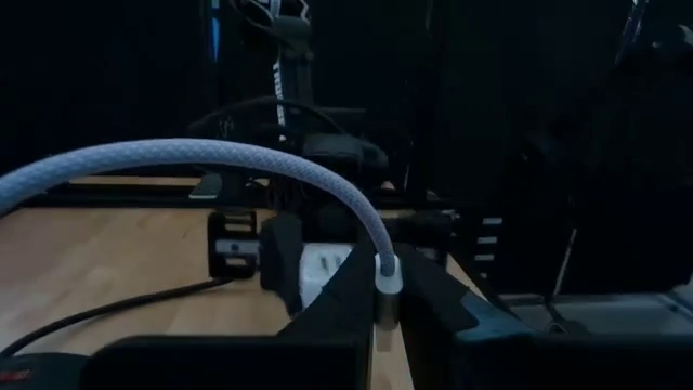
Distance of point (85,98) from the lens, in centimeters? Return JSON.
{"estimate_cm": 97.6}

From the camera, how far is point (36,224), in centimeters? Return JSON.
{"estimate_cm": 54.2}

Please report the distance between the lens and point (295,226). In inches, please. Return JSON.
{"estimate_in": 9.9}

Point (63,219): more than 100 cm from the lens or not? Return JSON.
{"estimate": false}

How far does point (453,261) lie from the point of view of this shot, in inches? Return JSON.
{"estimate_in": 21.5}

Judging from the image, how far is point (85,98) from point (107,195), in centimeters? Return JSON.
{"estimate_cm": 52.6}

